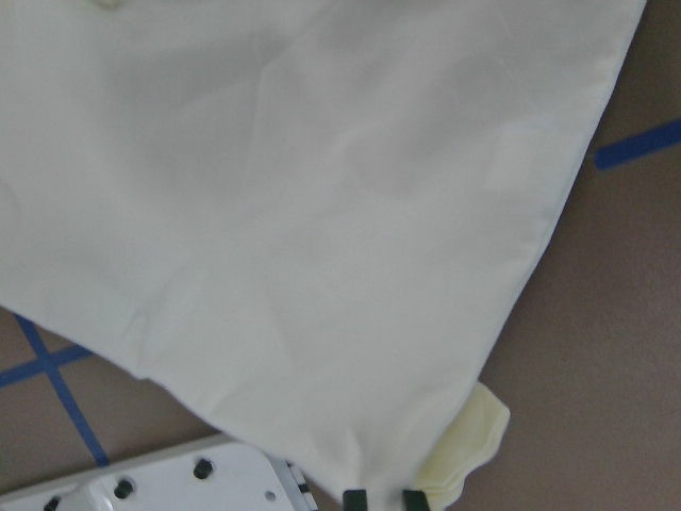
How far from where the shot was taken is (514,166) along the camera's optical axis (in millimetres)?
222

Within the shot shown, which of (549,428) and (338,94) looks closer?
(338,94)

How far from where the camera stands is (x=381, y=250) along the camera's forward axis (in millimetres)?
242

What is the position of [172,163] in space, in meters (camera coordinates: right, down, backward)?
(-0.088, -0.047, -0.256)

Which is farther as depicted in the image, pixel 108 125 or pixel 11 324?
pixel 11 324

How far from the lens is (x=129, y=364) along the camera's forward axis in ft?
0.956

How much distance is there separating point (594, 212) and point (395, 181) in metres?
0.091

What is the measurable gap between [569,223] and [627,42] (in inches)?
3.07

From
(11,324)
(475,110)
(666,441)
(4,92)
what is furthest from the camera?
(11,324)

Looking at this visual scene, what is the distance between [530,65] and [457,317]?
11.7 centimetres

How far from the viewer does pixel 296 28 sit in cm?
22.6

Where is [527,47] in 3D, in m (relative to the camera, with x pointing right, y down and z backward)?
(0.079, -0.088, -0.208)

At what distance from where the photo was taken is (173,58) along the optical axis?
0.793 ft

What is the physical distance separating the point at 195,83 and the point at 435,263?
147 millimetres

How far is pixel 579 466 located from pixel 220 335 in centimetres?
20.3

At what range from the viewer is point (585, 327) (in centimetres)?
23.7

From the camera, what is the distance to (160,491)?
0.317 m

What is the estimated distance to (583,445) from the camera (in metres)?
0.252

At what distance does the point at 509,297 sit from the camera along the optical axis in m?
0.235

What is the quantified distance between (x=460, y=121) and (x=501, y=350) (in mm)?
115

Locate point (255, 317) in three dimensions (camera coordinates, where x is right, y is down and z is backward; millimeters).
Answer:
(-46, 34, -266)

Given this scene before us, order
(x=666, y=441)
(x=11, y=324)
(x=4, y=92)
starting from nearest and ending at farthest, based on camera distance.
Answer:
(x=666, y=441) < (x=4, y=92) < (x=11, y=324)
